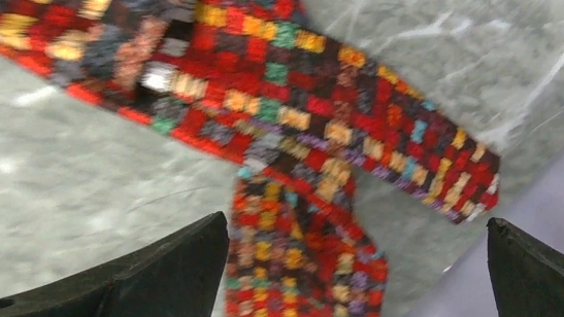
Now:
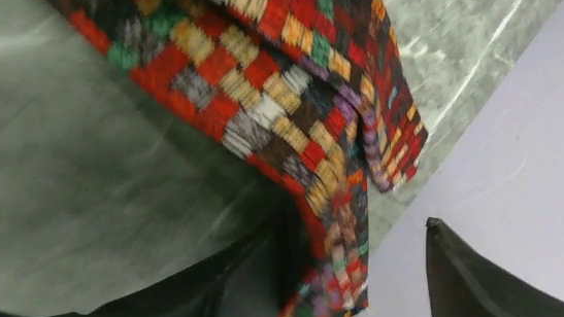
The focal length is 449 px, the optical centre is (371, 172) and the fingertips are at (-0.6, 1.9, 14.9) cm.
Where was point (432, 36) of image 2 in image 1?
[474, 6]
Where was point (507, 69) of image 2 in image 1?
out of view
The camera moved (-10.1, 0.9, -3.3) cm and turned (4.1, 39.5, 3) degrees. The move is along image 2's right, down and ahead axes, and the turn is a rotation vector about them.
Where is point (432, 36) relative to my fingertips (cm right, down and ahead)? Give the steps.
In image 1: (474, 6)
Lens distortion: small
With the camera's turn undone = (474, 6) rotated by (-4.1, -39.5, -3) degrees = (139, 32)
Disparity in x = 139 - 432 = -293 px
Pixels from centre = 139 - 371 = -232 px
Depth = (focal length × move right - pixels from centre × move ahead) / disparity = (449 × (-10.1) - (-232) × (-3.3)) / (-293) = (-4534.9 - 765.6) / (-293) = -5300.5 / (-293) = 18.1 cm
Right of the camera = (x - centre x) × depth / focal length = (432 - 371) × 18.1 / 449 = 2.5 cm
Down from the camera = (y - centre y) × depth / focal length = (36 - 172) × 18.1 / 449 = -5.5 cm
Offset = (right, down, depth) - fingertips = (2.5, -5.5, 18.1) - (-0.6, 1.9, 14.9) = (3.1, -7.4, 3.2) cm
If I closed now, would that point be between the fingertips? no
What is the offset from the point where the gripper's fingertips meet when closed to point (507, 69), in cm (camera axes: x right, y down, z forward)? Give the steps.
In image 1: out of view, so can't triangulate
Depth by eye ≈ 25.0 cm
Right of the camera = (x - centre x) × depth / focal length = (507 - 371) × 25.0 / 449 = 7.6 cm
Down from the camera = (y - centre y) × depth / focal length = (69 - 172) × 25.0 / 449 = -5.7 cm
Offset = (right, down, depth) - fingertips = (7.6, -5.7, 25.0) - (-0.6, 1.9, 14.9) = (8.2, -7.6, 10.1) cm
If I closed now, would that point be between the fingertips? no
